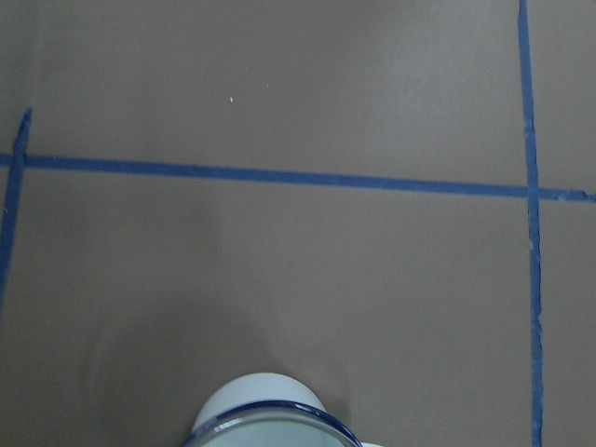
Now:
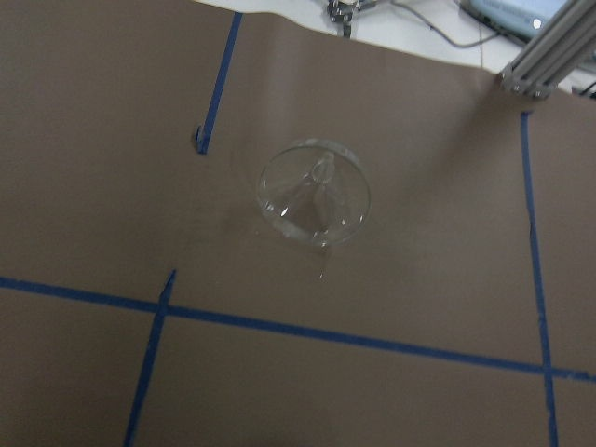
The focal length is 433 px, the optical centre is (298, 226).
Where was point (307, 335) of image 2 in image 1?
[216, 176]
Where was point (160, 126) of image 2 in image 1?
out of view
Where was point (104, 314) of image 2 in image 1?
out of view
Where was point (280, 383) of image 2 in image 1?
[185, 237]
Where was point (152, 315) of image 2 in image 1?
[6, 169]
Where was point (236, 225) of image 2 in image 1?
[106, 42]
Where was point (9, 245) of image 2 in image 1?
out of view
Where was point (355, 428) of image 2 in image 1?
[285, 281]
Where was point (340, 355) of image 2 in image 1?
[261, 196]
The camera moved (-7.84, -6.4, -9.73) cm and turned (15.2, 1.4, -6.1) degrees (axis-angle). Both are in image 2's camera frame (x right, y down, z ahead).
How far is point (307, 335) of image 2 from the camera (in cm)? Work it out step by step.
Same point in image 1: (216, 176)
Lens distortion: small
With the camera's turn undone = (216, 176) rotated by (-15.2, -1.4, 6.1) degrees = (204, 282)
Parallax in x = 204 - 307 = -103 px
Pixels from centre = 204 - 298 = -94 px
Depth = (focal length × move right - pixels from centre × move ahead) / parallax = (433 × (-7.84) - (-94) × (-9.73)) / (-103) = (-3394.72 - 914.62) / (-103) = -4309.34 / (-103) = 41.8 cm
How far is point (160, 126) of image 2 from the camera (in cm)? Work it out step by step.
Same point in image 1: out of view, so can't triangulate
Depth by eye ≈ 47.7 cm
